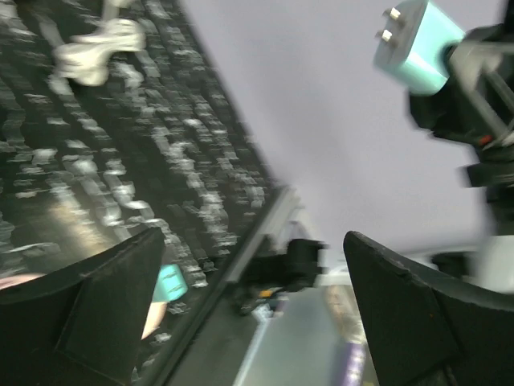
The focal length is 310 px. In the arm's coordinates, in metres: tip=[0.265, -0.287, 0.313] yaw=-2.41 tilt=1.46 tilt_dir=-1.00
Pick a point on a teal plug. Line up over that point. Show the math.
Teal plug: at (170, 289)
Spot straight below the gripper: (4, 302)
Offset right in the picture ≈ 0.137 m
Offset up in the picture ≈ 0.030 m
Picture right, in the arm's axes = (cos(yaw), sin(yaw)) = (cos(-2.41), sin(-2.41)) = (-0.744, -0.668)
Picture up, in the arm's axes = (-sin(yaw), cos(yaw)) = (0.668, -0.744)
Move = offset right × picture right + offset up × picture up = 0.137 × (-0.744, -0.668) + 0.030 × (0.668, -0.744) = (-0.082, -0.114) m
Goal = tip + move = (0.265, -0.287) + (-0.082, -0.114) = (0.183, -0.401) m
Length of the move = √((-0.082)² + (-0.114)²) = 0.140 m
Lined up before moving (within 0.02 m)? 0.140 ≥ 0.02, so no
